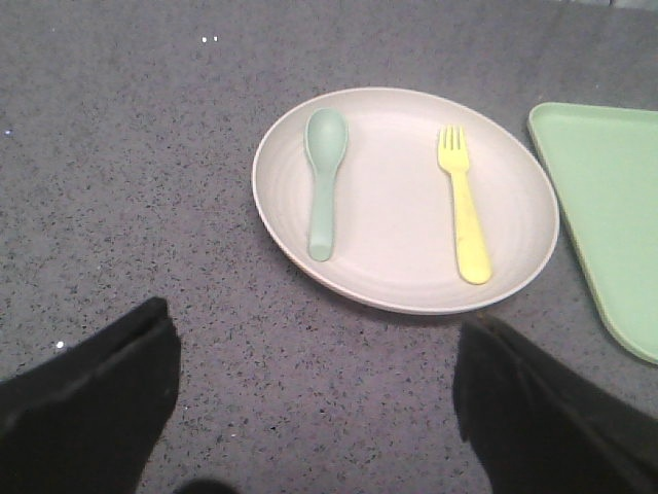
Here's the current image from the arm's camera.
**I need the actual distance from the spot at pixel (477, 133) to the spot at pixel (356, 215), not the on-screen one. Use m. Format: JSON**
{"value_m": 0.135}

**What depth does the camera see the spot at pixel (543, 254) at, in m? Format: JSON**
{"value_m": 0.342}

**Give me the depth of the spot at pixel (477, 133). Use m. Format: JSON**
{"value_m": 0.432}

